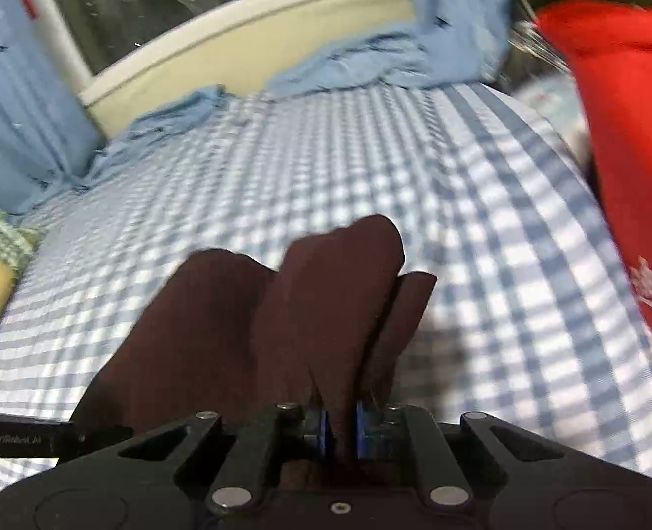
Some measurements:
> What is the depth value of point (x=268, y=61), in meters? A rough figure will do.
About 1.03 meters.
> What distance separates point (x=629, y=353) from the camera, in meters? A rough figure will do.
About 0.22 meters.
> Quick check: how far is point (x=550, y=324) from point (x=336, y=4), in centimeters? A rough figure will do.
About 105 centimeters.
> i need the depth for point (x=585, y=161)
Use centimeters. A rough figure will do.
About 42 centimeters.
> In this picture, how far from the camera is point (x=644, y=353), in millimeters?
About 209 millimeters.
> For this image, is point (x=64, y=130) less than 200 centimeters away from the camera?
Yes.
